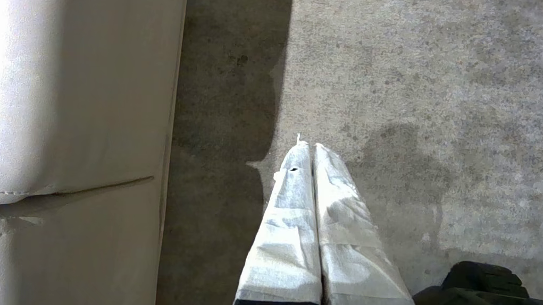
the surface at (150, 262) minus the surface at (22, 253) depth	21 cm
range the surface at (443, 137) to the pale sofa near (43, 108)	56 cm
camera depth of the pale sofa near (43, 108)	17 cm
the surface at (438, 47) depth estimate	57 cm
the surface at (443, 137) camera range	57 cm
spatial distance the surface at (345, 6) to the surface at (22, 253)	55 cm
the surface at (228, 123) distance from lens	57 cm
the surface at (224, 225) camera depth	57 cm
